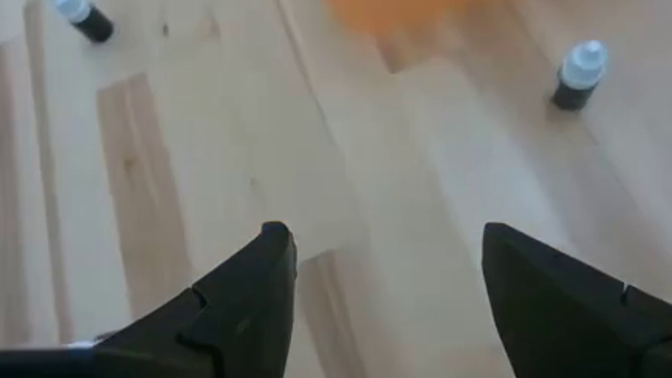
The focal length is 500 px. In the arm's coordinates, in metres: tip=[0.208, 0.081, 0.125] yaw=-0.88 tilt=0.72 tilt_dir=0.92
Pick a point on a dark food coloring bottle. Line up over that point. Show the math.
Dark food coloring bottle: pixel (70, 3)
Where the gripper would land: (423, 290)
Offset right in the image ≈ -0.201 m
Offset up in the image ≈ 0.167 m
Image right, in the arm's axes = (cos(yaw), sin(yaw)) = (cos(-0.88), sin(-0.88)) = (0.637, -0.771)
Image up, in the arm's axes = (-sin(yaw), cos(yaw)) = (0.771, 0.637)
Move = offset right × image right + offset up × image up = -0.201 × (0.637, -0.771) + 0.167 × (0.771, 0.637) = (0.001, 0.261) m
Goal = tip + move = (0.208, 0.081) + (0.001, 0.261) = (0.209, 0.342) m
Distance to move = √(0.001² + 0.261²) = 0.261 m
Lined up to begin with (within 0.02 m)? 0.261 ≥ 0.02, so no
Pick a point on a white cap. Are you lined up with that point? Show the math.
White cap: pixel (586, 61)
Where the gripper would land: (423, 290)
Offset right in the image ≈ 0.078 m
Offset up in the image ≈ 0.094 m
Image right, in the arm's axes = (cos(yaw), sin(yaw)) = (cos(-0.88), sin(-0.88)) = (0.637, -0.771)
Image up, in the arm's axes = (-sin(yaw), cos(yaw)) = (0.771, 0.637)
Move = offset right × image right + offset up × image up = 0.078 × (0.637, -0.771) + 0.094 × (0.771, 0.637) = (0.122, 0.000) m
Goal = tip + move = (0.208, 0.081) + (0.122, 0.000) = (0.330, 0.081) m
Distance to move = √(0.122² + 0.000²) = 0.122 m
Lined up (within 0.02 m)? 0.122 ≥ 0.02, so no
